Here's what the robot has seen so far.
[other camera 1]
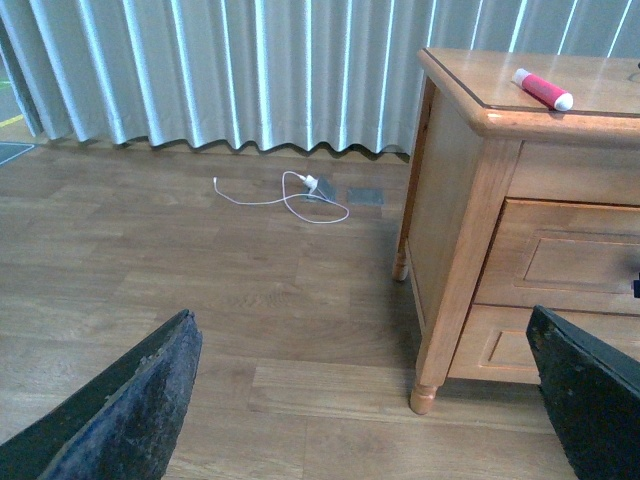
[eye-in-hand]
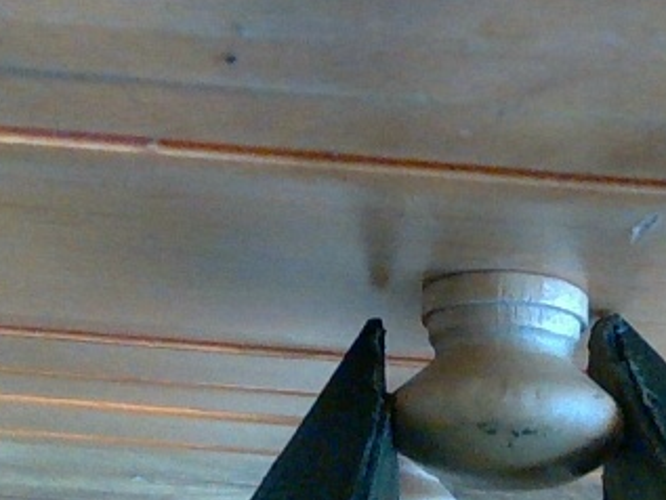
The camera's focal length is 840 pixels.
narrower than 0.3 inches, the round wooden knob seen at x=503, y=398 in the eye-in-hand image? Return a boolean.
false

